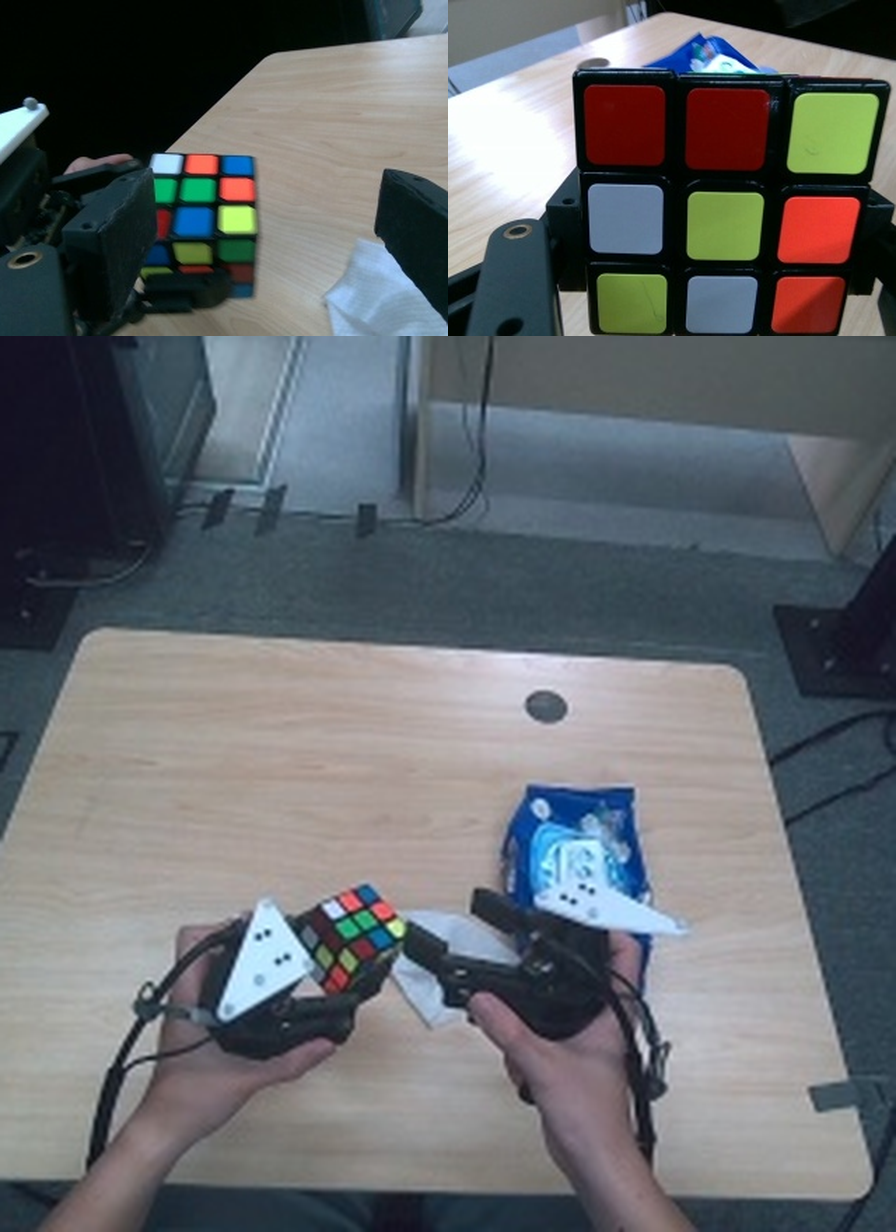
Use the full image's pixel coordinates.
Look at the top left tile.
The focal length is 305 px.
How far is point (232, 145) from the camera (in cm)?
46.3
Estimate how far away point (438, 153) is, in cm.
28.9
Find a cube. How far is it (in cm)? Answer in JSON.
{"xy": [201, 210], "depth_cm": 13.9}
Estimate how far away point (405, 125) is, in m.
0.334
